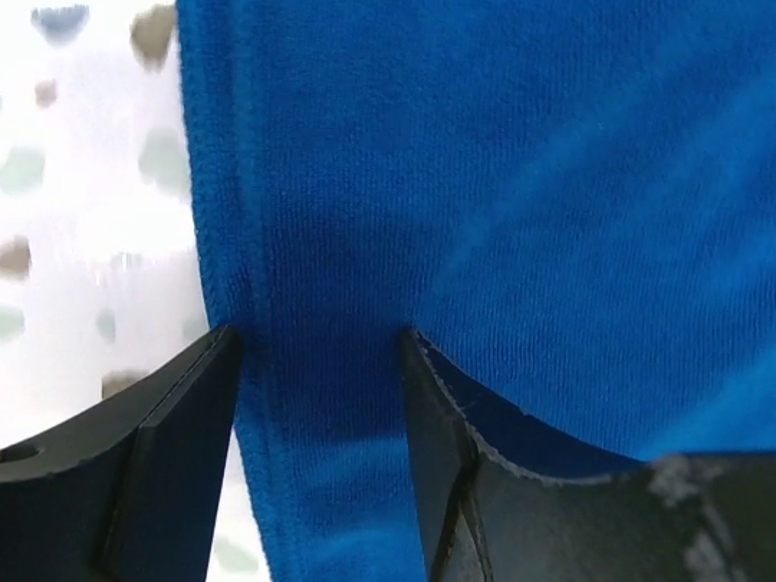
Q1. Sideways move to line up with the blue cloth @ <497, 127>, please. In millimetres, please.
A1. It comes to 45 mm to the right.

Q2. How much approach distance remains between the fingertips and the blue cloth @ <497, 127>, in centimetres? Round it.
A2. About 3 cm, forward only.

